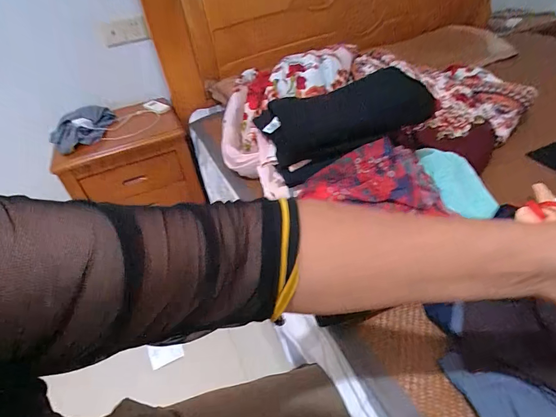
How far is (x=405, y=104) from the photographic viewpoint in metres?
0.73

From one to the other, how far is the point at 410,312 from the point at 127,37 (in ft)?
5.76

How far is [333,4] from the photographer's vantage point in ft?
4.11

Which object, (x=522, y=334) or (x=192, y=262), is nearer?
(x=192, y=262)

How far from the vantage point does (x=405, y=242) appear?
0.765ft

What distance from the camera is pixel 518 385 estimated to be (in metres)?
0.43

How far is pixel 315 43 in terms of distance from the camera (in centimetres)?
171.1

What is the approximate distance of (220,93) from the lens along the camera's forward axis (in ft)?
4.39

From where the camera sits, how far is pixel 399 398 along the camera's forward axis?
1.635ft

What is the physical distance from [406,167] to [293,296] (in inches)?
17.91

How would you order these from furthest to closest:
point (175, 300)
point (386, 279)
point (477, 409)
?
1. point (477, 409)
2. point (386, 279)
3. point (175, 300)

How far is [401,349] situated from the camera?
0.56m

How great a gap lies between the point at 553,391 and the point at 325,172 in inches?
18.10

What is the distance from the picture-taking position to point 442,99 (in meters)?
0.97

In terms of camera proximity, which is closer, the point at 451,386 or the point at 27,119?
the point at 451,386

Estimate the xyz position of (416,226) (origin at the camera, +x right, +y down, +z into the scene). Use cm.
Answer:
(9.9, 1.3, 23.3)

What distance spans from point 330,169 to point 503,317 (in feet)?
1.22

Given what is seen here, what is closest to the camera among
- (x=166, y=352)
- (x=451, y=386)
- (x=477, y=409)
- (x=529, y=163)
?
(x=477, y=409)

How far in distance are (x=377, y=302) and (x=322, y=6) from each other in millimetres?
1301

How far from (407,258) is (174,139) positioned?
1238mm

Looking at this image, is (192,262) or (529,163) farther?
(529,163)

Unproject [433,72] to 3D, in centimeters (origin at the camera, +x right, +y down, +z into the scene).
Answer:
(50.8, -44.3, 106.3)

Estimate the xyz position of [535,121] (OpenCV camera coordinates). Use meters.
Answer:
(0.724, -0.244, 0.917)
